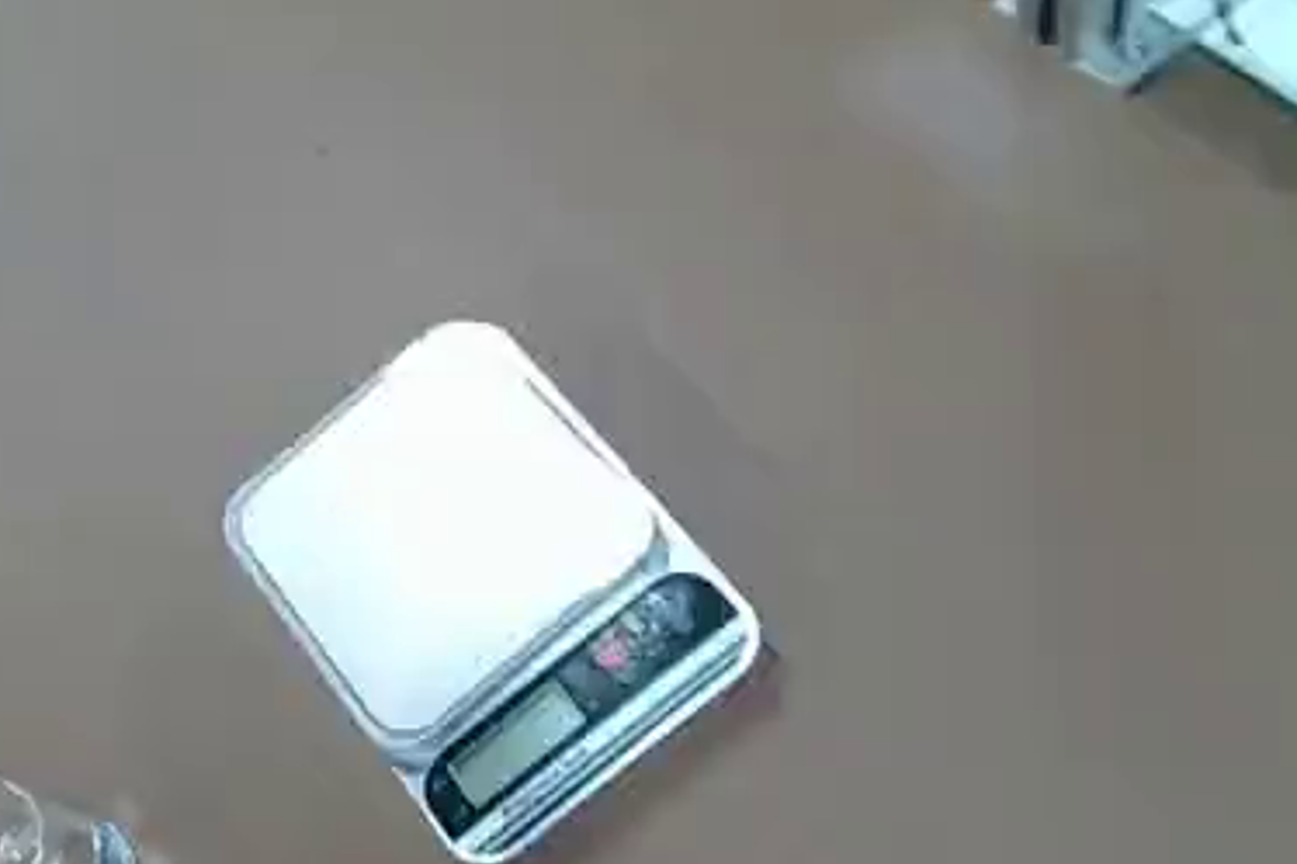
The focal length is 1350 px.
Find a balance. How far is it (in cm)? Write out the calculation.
Position in the image: (490, 591)
Edge pixels: (342, 695), (626, 472)
Size in pixels = √((626 − 342)² + (695 − 472)²) = 361 px
True size ≈ 14.3 cm
Distance = focal length × true size / size in pixels = 1350 × 14.3 / 361 = 53.5 cm
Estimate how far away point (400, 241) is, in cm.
64.9
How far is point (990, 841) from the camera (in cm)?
47.7
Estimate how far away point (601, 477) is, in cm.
53.4
